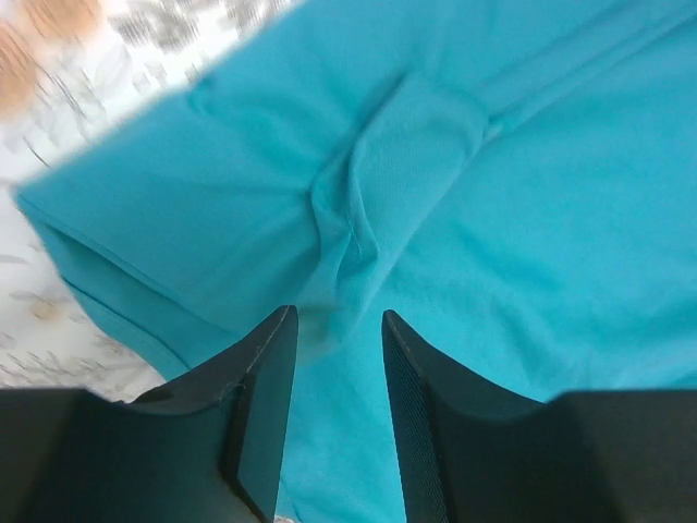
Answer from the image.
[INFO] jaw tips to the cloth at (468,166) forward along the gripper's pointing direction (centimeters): 9.5
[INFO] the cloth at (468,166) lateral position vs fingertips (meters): 0.066 right
